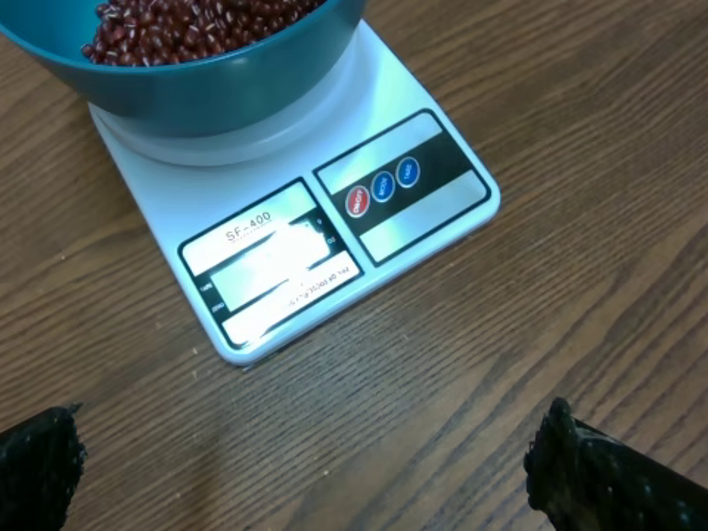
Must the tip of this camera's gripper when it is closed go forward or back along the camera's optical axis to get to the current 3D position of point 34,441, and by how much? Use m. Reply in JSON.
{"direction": "back", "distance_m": 0.018}

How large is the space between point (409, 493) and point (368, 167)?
14.6cm

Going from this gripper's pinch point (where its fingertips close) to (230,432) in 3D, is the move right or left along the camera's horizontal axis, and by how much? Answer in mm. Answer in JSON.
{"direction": "left", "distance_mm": 45}

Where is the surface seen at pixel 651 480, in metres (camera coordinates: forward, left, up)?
(0.071, -0.042, -0.030)

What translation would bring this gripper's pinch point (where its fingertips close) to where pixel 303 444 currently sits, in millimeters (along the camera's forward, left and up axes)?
(111, 13, -43)

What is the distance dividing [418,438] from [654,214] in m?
0.161

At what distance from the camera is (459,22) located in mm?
291

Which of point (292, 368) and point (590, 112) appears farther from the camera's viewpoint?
point (590, 112)

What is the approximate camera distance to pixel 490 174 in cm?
25.4

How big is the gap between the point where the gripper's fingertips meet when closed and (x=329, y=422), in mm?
120

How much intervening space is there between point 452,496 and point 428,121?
0.562ft

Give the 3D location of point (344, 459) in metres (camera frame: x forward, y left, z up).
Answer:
(0.204, 0.004, -0.083)

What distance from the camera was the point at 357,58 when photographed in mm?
249

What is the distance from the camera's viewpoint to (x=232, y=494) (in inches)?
7.79

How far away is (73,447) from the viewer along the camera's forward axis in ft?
0.293

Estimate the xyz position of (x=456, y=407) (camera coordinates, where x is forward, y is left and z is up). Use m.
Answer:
(0.213, -0.044, -0.062)

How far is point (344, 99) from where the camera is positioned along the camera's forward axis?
0.789 ft

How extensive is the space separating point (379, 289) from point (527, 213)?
0.278ft

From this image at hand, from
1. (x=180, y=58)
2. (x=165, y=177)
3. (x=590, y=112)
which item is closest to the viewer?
(x=180, y=58)

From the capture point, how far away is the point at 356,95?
0.243 m

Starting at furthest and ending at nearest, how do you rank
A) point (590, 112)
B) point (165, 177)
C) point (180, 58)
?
1. point (590, 112)
2. point (165, 177)
3. point (180, 58)

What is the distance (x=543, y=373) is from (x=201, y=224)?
0.169 metres

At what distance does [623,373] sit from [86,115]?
30.7 centimetres

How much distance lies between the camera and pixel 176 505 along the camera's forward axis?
19.6 cm

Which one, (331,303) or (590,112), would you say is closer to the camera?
(331,303)

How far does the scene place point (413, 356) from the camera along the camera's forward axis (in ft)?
0.723
